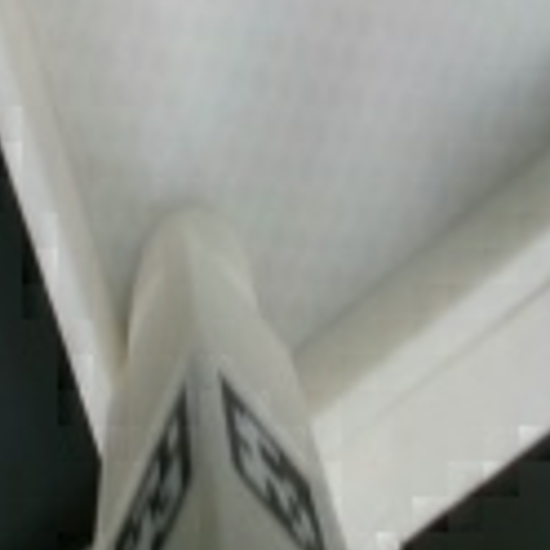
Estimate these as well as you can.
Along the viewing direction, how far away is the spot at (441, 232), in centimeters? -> around 19.7 centimeters
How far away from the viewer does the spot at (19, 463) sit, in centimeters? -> around 19.3 centimeters
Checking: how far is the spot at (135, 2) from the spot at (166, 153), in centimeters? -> around 2.3 centimeters
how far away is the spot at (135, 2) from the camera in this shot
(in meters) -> around 0.175 meters
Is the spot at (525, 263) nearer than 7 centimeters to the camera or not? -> no
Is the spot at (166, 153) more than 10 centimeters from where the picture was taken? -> yes
